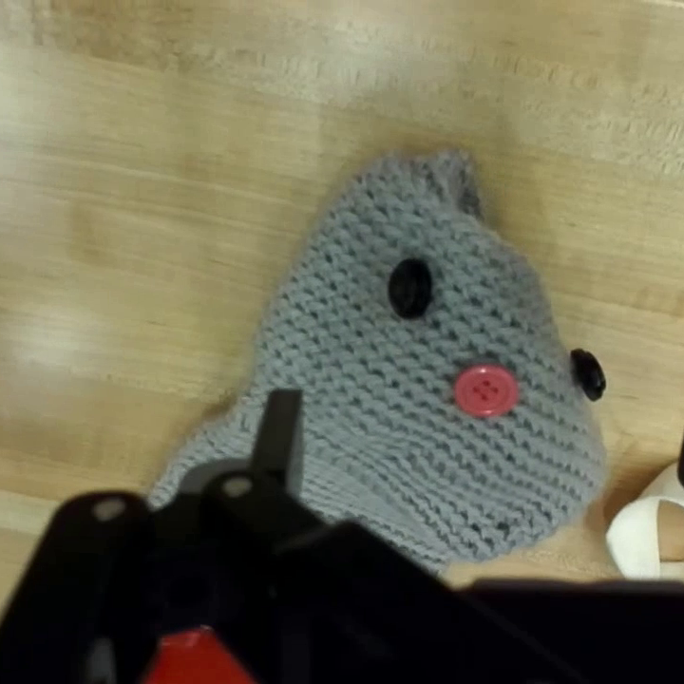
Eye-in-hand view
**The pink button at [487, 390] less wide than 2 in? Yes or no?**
Yes

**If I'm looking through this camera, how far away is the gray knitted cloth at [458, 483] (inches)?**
~9.5 in

